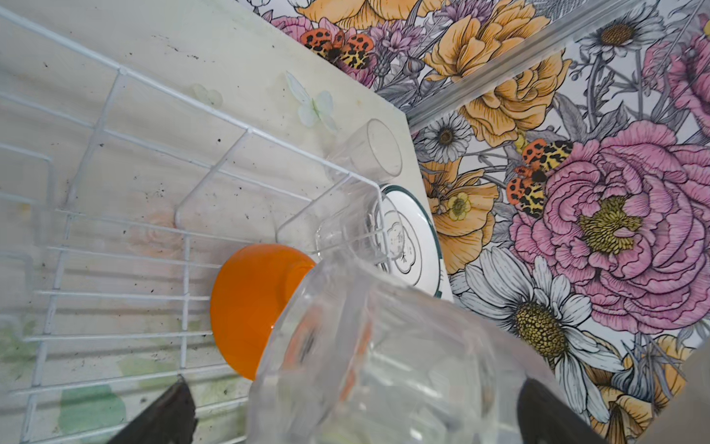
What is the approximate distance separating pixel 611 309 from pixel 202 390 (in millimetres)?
672

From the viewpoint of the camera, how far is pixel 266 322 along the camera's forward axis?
262 millimetres

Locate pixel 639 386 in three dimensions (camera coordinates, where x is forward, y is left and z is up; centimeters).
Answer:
(57.1, -48.7, -26.2)

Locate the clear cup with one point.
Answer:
(373,389)

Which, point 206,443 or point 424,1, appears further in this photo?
point 424,1

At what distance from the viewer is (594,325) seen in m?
0.613

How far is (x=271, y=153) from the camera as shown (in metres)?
0.418

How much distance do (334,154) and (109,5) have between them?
0.948ft

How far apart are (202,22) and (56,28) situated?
0.519 feet

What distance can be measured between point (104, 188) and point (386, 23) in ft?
1.649

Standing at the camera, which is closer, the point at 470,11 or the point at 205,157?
the point at 205,157

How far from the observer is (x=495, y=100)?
752 mm

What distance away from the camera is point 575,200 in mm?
644

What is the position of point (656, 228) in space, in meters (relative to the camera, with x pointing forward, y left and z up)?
(0.567, -0.520, -0.010)

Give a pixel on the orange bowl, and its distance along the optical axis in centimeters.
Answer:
(250, 307), 26.2 centimeters

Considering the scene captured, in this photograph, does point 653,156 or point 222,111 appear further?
point 653,156

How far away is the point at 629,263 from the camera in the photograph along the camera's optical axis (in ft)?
1.925

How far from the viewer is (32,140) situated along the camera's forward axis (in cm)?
23.8

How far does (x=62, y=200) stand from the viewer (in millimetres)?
243
